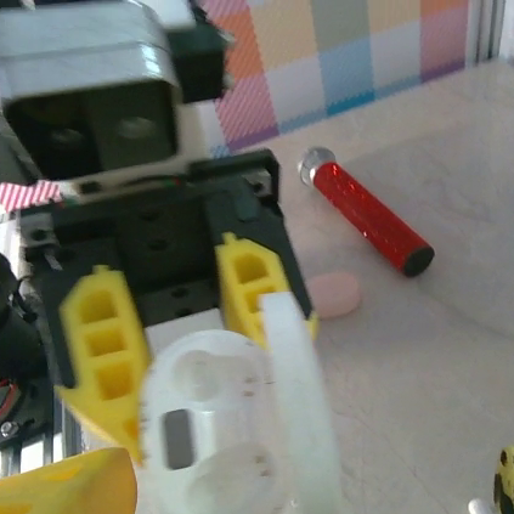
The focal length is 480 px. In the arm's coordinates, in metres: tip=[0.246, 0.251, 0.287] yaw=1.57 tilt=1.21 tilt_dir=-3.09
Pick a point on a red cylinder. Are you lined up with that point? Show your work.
Red cylinder: pixel (407, 252)
Where the gripper would land if it went straight down: (315, 477)
Offset right in the image: about 0.064 m
Offset up in the image: about 0.308 m
Image right, in the arm's axes = (cos(yaw), sin(yaw)) = (cos(1.57), sin(1.57)) = (0.001, 1.000)
Image up, in the arm's axes = (-sin(yaw), cos(yaw)) = (-1.000, 0.001)
Move = offset right * image right + offset up * image up = 0.064 * (0.001, 1.000) + 0.308 * (-1.000, 0.001) = (-0.308, 0.064) m
New position = tip + move = (0.246, 0.251) + (-0.308, 0.064) = (-0.062, 0.315) m
Length of the move = sqrt((-0.308)^2 + 0.064^2) = 0.315 m
Lined up (within 0.02 m)? 0.315 >= 0.02, so no
